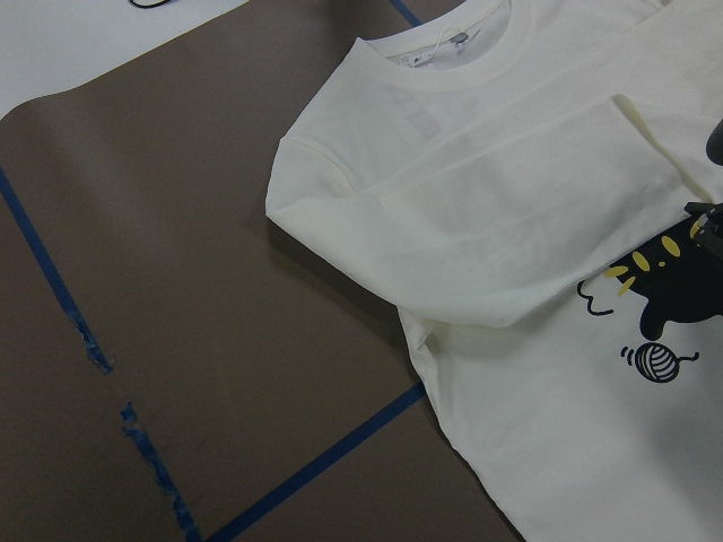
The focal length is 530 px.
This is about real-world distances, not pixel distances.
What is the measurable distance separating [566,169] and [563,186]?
0.058 feet

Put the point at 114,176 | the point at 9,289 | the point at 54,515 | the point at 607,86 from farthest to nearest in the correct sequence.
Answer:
1. the point at 607,86
2. the point at 114,176
3. the point at 9,289
4. the point at 54,515

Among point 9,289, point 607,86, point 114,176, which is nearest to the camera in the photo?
point 9,289

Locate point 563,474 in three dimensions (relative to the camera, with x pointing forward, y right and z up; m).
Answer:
(0.360, 0.138, -0.138)

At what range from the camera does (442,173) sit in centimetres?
45.1

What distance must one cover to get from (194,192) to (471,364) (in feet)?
0.87

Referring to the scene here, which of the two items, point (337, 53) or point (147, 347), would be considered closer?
point (147, 347)

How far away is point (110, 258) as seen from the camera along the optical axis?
42.1cm

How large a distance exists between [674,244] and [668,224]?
0.71 inches

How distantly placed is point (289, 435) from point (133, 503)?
11.2 centimetres

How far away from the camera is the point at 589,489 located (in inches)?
14.05

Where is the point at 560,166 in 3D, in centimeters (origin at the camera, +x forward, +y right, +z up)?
(45.2, 17.1, 9.3)

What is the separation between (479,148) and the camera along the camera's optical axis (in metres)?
0.46

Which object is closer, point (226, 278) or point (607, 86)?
point (226, 278)

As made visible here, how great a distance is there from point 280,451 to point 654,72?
1.555 ft

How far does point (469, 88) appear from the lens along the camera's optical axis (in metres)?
0.48

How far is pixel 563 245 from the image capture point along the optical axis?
42.2 centimetres

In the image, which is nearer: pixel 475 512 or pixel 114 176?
pixel 475 512

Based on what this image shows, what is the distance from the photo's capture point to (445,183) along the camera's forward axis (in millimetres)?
447

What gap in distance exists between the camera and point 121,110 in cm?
47.3

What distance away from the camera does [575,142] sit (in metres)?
0.46

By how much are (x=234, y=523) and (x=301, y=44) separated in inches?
16.40

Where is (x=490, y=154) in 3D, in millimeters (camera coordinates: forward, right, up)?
(457, 112, 104)
